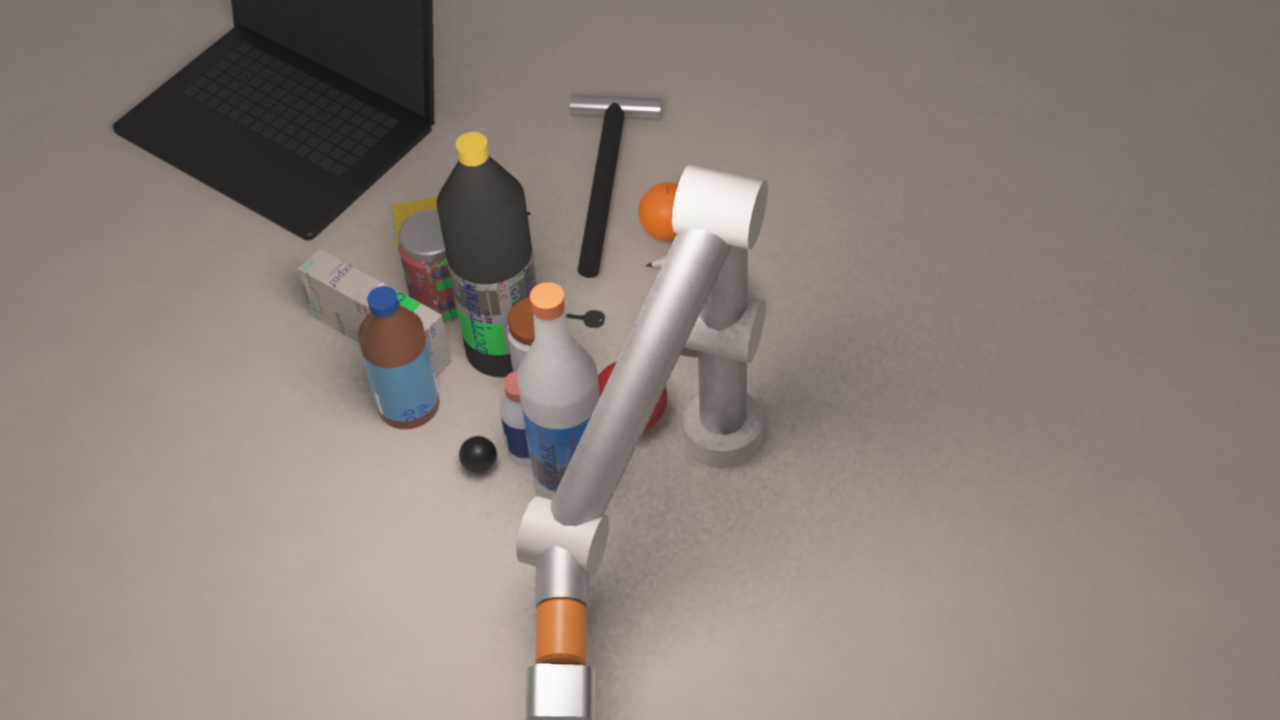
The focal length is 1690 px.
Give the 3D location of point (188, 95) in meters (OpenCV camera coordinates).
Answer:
(-0.563, -0.330, 2.108)

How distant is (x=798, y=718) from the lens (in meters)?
1.57

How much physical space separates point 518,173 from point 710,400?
1.555 ft

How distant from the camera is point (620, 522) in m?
1.71

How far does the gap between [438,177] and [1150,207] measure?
833mm

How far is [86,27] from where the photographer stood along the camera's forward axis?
2.21 meters

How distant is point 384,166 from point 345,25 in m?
0.18

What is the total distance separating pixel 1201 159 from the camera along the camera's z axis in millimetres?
1988

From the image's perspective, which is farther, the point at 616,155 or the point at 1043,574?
the point at 616,155

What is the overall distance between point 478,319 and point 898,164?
0.57m

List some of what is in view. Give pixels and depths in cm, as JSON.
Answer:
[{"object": "bottle", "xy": [485, 251], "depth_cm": 166.9}, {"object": "hammer", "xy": [606, 164], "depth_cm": 198.7}]

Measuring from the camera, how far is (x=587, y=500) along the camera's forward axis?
153.7 centimetres

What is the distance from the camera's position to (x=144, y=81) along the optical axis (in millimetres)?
2146

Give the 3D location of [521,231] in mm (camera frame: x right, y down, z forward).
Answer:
(-118, -128, 1681)

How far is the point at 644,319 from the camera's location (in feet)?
4.93

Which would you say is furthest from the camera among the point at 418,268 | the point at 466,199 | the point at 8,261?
the point at 8,261

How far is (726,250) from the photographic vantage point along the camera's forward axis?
148.7cm

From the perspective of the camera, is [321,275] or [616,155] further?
[616,155]
